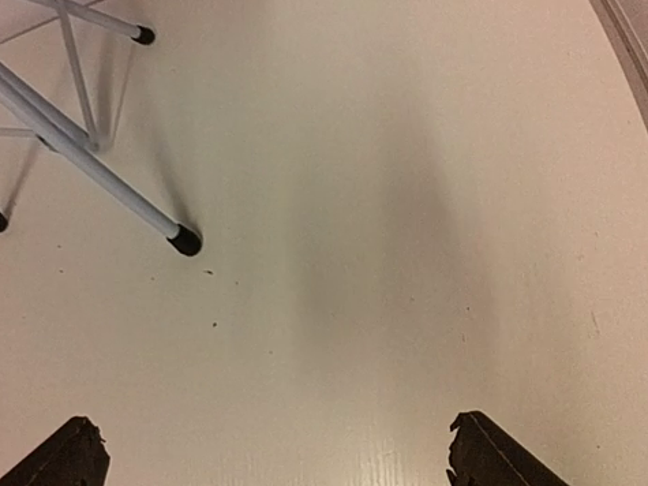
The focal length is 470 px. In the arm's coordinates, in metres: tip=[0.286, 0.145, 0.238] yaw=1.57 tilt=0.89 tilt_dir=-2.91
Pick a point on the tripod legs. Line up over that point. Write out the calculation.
Tripod legs: at (32, 113)
Where the gripper would land: (375, 408)
Error right in the image ≈ -0.187 m
Error up in the image ≈ 0.179 m
Image right, in the arm's axes = (cos(yaw), sin(yaw)) = (cos(1.57), sin(1.57)) = (0.001, 1.000)
Image up, in the arm's axes = (-sin(yaw), cos(yaw)) = (-1.000, 0.001)
Move = error right × image right + error up × image up = -0.187 × (0.001, 1.000) + 0.179 × (-1.000, 0.001) = (-0.179, -0.187) m
Target = tip + move = (0.286, 0.145) + (-0.179, -0.187) = (0.107, -0.042) m
Distance to move = √((-0.179)² + (-0.187)²) = 0.259 m
Lined up to begin with (within 0.02 m)? 0.259 ≥ 0.02, so no
